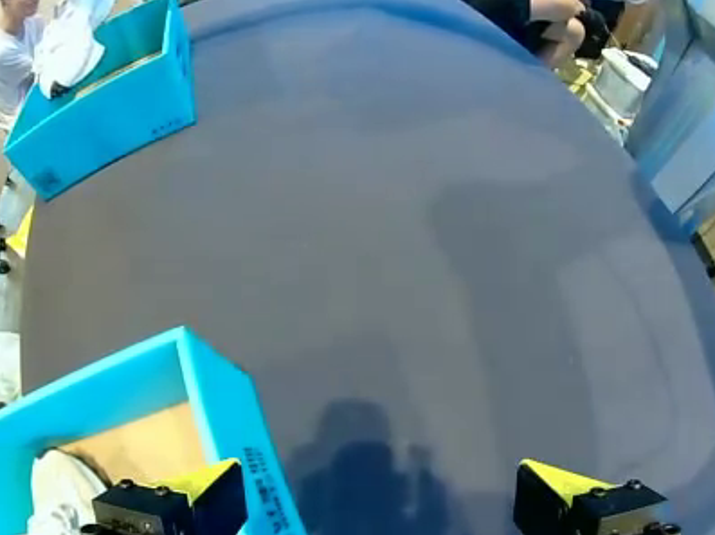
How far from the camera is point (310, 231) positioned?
16.82 inches

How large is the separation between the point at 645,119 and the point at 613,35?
7.212 feet

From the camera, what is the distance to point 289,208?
444mm

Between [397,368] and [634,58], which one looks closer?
[397,368]

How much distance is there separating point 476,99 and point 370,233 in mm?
313

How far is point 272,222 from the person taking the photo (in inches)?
17.13

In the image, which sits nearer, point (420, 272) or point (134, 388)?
point (134, 388)

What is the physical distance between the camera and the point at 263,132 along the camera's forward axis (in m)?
0.51

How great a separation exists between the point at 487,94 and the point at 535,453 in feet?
1.74

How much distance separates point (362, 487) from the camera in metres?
0.30

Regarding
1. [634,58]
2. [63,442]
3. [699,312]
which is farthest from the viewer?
[634,58]

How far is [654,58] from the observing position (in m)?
1.83

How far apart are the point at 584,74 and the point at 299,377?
2601 mm

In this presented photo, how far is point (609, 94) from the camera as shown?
1.40 meters

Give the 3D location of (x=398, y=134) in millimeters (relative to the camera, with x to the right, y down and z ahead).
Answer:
(54, -185, 502)

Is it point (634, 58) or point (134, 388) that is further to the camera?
point (634, 58)

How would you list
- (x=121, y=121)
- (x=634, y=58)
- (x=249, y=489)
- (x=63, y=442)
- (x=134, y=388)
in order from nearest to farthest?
(x=249, y=489)
(x=134, y=388)
(x=63, y=442)
(x=121, y=121)
(x=634, y=58)

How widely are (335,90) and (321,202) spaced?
0.23 metres

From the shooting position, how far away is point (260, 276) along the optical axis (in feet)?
1.32

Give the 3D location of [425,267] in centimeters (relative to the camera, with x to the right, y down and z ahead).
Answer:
(7.3, -0.1, 40.2)

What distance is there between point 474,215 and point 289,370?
0.27 metres

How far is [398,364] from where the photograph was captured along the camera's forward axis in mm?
353

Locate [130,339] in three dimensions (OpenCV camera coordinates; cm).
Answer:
(-25.9, 7.2, 37.2)
